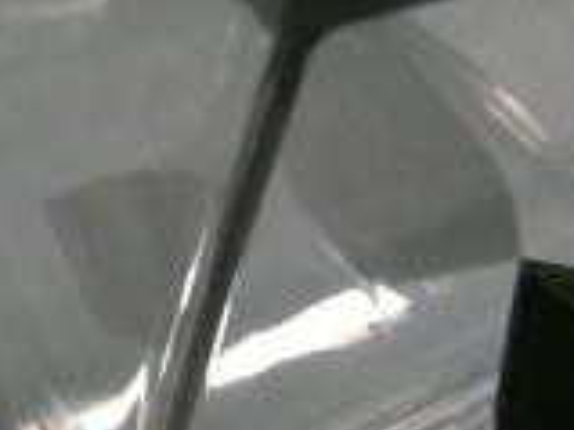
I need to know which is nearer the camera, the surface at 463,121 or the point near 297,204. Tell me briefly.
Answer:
the point near 297,204
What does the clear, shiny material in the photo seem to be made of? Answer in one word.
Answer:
Plastic
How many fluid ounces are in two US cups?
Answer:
There are 16 US fluid ounces in two US cups.
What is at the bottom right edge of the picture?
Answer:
A dark, black object
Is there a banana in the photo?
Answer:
No, there isn't.
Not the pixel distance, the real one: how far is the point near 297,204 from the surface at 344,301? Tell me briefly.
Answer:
It comes to 2.7 cm.
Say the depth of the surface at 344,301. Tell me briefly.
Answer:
The surface at 344,301 sits about 16.5 cm away.
